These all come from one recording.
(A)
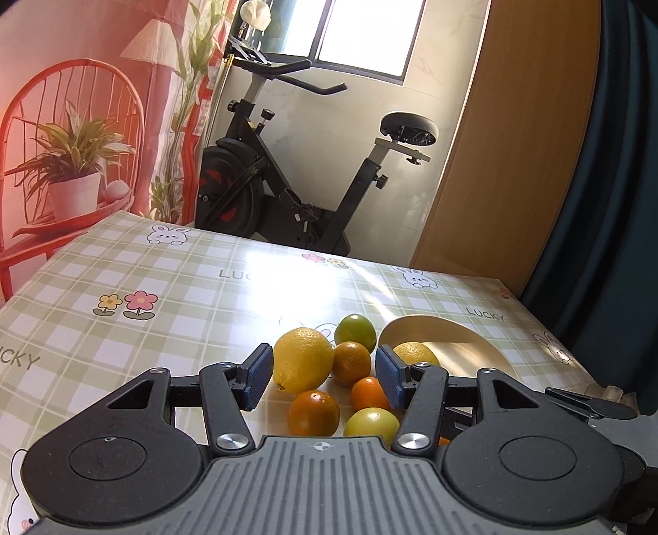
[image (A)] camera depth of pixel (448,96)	40.7 in.
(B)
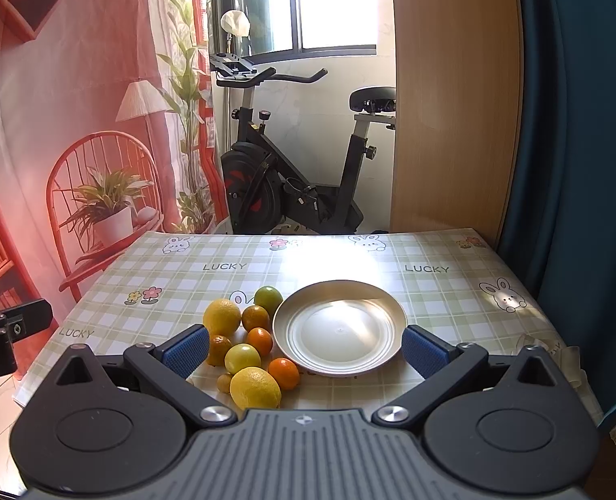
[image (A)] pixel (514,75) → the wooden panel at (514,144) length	6.9 in.
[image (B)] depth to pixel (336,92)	51.1 in.
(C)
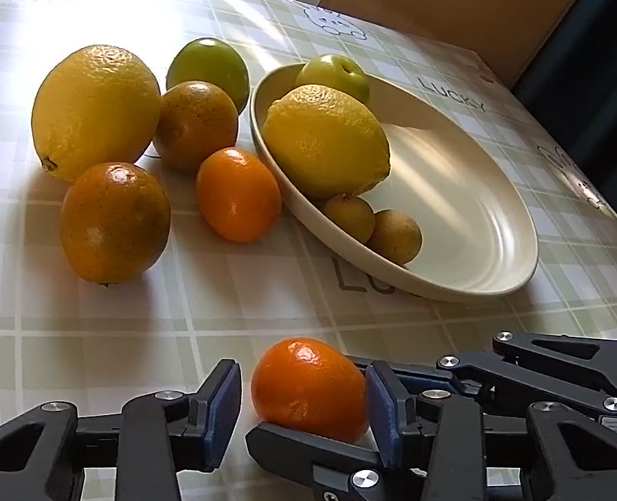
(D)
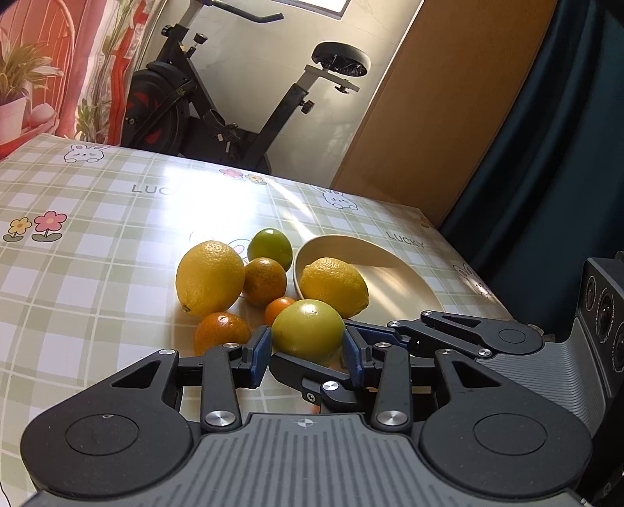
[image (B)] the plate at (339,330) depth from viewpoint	17.0 in.
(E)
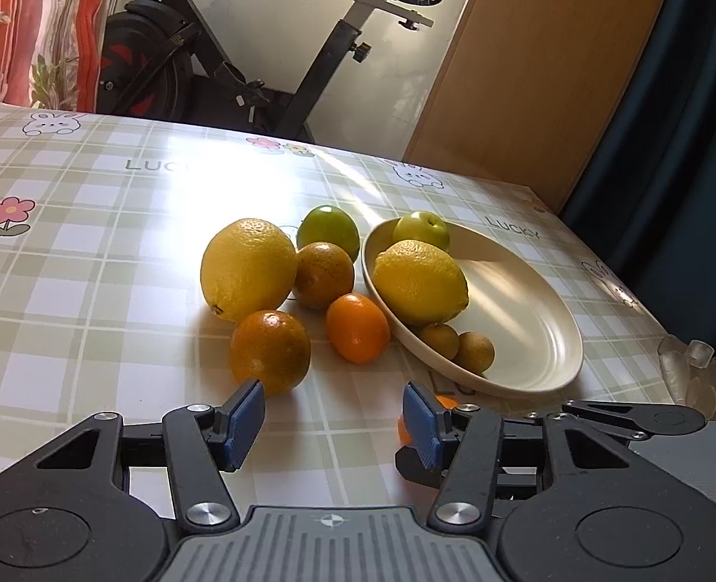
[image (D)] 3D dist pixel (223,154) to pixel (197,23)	28.7 in.
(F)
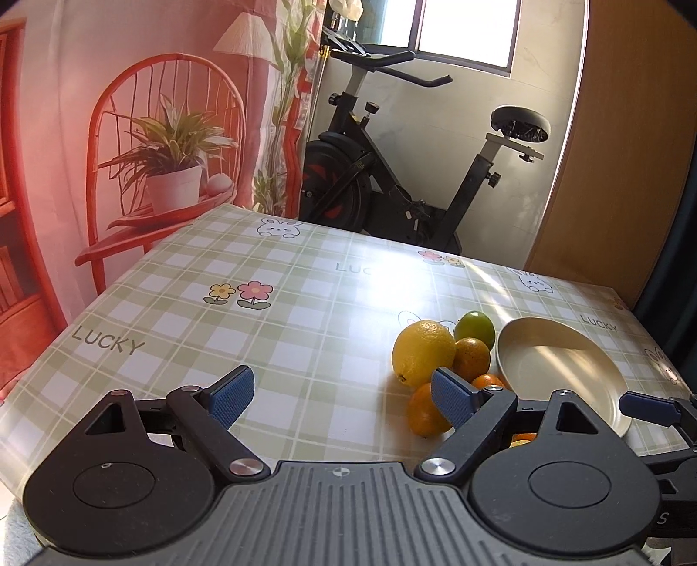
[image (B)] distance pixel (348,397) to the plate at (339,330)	4.5 in.
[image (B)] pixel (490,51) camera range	18.2 in.
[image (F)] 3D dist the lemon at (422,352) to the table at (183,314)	9.5 in.
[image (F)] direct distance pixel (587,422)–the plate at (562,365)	12.5 in.
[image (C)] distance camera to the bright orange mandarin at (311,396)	5.6 in.
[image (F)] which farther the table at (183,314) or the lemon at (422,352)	The table.
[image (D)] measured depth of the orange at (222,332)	7.0 in.
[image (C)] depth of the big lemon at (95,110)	6.9 in.
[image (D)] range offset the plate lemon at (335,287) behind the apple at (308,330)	4.0 in.
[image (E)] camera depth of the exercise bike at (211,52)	37.0 in.
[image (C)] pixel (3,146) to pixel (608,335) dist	15.2 in.
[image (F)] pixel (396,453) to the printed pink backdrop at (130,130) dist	24.2 in.
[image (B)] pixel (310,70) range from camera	50.6 in.
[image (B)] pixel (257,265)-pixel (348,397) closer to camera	Pixel (348,397).
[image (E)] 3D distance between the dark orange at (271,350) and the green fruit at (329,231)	4.7 in.
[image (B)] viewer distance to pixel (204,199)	49.9 in.
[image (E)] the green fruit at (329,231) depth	11.2 in.
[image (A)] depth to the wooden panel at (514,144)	21.8 in.
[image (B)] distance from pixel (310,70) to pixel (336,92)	6.9 in.
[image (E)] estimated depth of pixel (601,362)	13.5 in.
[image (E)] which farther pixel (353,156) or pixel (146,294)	Pixel (353,156).
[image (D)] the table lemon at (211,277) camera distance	7.9 in.
